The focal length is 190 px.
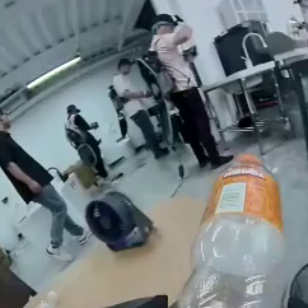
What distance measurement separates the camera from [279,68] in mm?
1687

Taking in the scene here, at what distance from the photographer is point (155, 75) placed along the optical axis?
1.714 metres

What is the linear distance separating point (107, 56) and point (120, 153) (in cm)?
246.5

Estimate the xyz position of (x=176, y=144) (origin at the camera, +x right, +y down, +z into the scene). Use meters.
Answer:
(0.410, -0.185, 3.751)

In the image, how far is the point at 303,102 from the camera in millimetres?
1047

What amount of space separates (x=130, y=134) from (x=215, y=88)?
384.3 cm

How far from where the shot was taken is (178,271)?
0.373m

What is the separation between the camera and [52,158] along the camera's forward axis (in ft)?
16.705

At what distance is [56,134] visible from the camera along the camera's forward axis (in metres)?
5.102

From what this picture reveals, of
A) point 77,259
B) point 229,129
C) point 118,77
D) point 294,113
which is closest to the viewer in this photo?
point 294,113

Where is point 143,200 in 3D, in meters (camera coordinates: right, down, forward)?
(-0.132, 0.500, 2.150)

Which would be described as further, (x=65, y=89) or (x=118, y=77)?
(x=65, y=89)

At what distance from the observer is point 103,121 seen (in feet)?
17.680

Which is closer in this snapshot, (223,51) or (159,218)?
(159,218)

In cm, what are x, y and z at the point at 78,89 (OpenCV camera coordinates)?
(-193.2, -162.5, 516.0)

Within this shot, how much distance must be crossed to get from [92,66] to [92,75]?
0.275 meters

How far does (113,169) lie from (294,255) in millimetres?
4566

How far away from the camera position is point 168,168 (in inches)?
106.23

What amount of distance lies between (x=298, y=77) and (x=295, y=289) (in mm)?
1243

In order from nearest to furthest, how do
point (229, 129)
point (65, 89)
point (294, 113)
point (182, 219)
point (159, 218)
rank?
1. point (182, 219)
2. point (159, 218)
3. point (294, 113)
4. point (229, 129)
5. point (65, 89)

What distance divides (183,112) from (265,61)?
1.131 meters

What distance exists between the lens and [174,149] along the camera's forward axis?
346.7 centimetres

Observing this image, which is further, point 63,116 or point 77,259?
point 63,116
